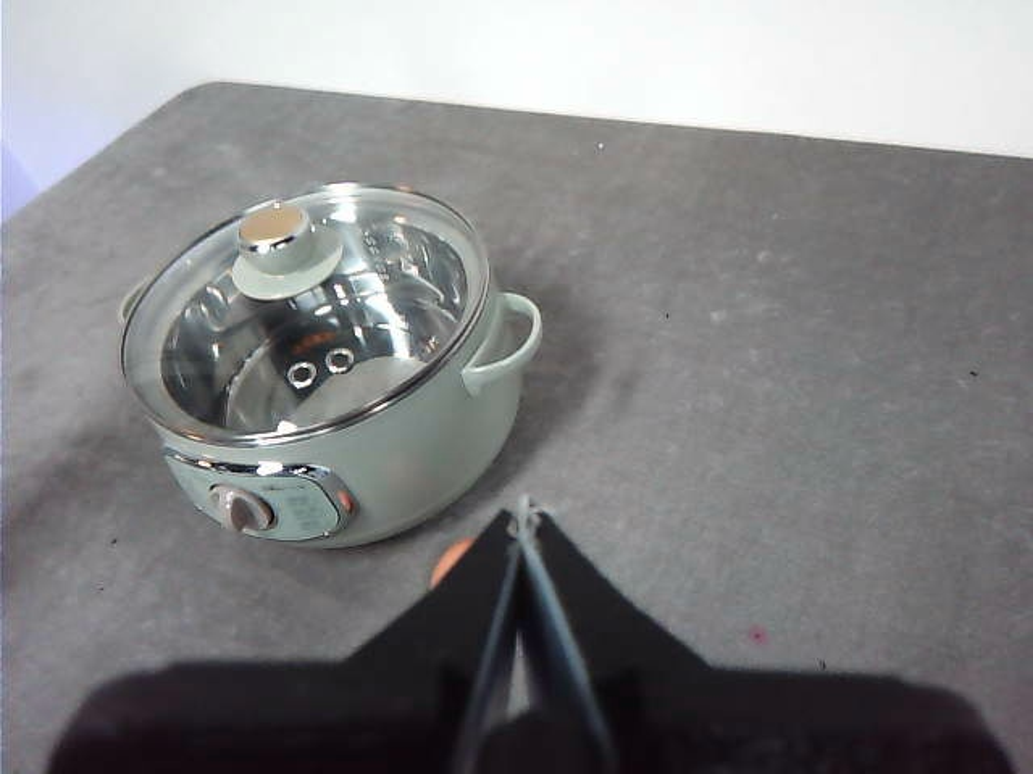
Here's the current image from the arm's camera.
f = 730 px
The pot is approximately 0.238 m in width.
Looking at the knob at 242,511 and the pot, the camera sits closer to the knob.
